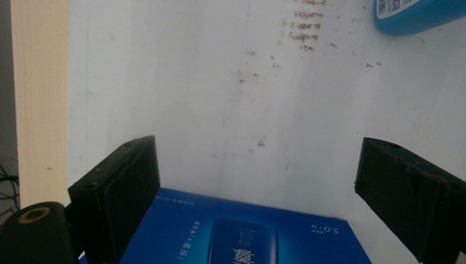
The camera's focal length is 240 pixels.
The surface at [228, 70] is 0 millimetres above the table.
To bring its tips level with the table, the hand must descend 164 millimetres.
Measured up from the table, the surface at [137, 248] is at 109 millimetres.
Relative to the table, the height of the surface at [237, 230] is 63 millimetres.
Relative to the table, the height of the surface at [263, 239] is 69 millimetres.
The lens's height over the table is 274 millimetres.
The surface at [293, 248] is 73 millimetres above the table.
